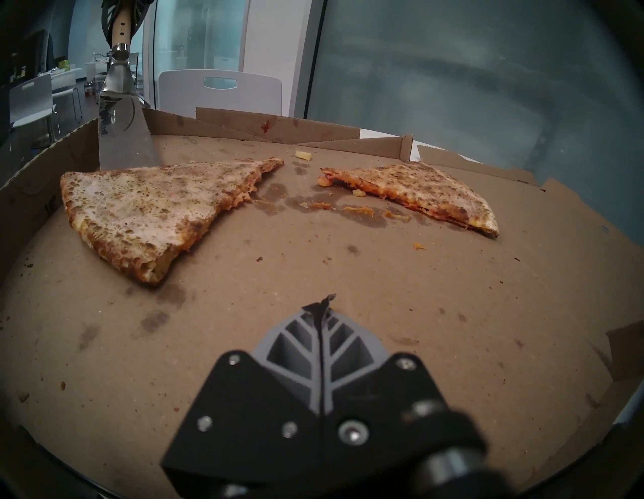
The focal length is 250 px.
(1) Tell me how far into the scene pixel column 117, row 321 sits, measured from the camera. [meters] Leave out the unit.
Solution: 0.102
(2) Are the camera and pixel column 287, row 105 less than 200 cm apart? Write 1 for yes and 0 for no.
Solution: 1
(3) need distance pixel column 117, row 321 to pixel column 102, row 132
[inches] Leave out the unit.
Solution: 8.2
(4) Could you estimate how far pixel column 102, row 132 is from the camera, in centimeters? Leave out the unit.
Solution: 19.8
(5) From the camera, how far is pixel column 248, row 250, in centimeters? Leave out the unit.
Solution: 15.9
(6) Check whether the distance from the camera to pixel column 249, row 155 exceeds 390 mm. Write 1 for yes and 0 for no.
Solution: 0
